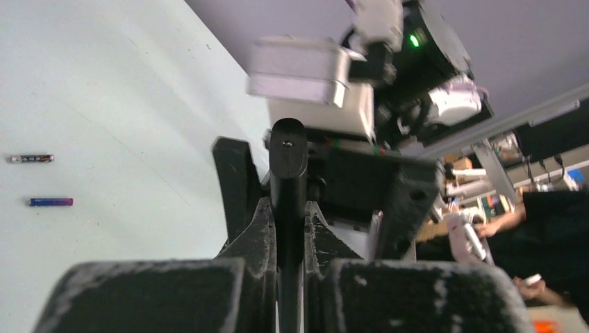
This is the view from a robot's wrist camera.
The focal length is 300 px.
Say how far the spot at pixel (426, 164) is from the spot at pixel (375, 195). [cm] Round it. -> 4cm
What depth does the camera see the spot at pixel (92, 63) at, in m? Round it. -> 0.50m
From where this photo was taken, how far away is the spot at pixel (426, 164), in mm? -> 157mm
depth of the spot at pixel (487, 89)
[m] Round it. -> 0.74m
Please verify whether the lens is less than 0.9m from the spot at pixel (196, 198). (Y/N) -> Y
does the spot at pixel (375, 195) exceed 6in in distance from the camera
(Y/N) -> Y
